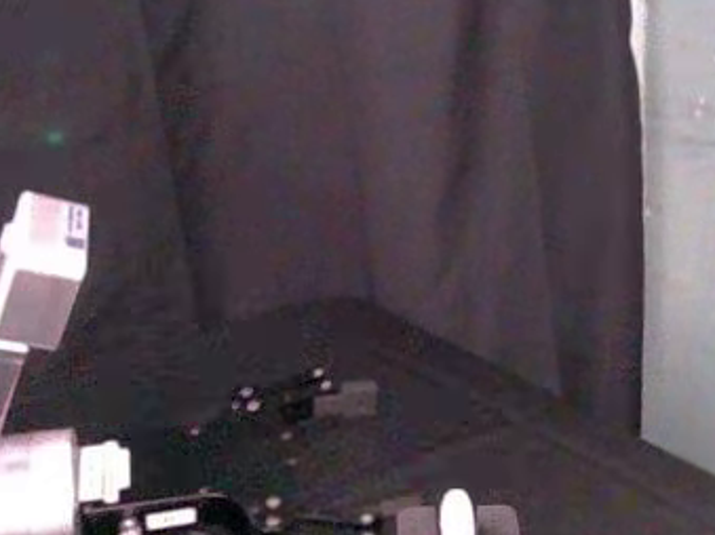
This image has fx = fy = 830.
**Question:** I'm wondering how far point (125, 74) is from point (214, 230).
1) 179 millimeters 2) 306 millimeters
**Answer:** 1) 179 millimeters

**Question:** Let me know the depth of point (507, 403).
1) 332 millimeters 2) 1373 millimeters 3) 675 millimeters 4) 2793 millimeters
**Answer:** 3) 675 millimeters

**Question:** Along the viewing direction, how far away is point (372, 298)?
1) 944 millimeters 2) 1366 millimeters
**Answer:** 1) 944 millimeters

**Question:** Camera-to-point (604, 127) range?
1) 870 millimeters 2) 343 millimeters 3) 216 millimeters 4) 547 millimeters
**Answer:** 1) 870 millimeters

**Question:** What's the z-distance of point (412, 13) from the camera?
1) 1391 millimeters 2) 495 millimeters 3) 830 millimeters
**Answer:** 3) 830 millimeters

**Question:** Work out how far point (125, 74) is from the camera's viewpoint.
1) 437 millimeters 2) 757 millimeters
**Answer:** 2) 757 millimeters

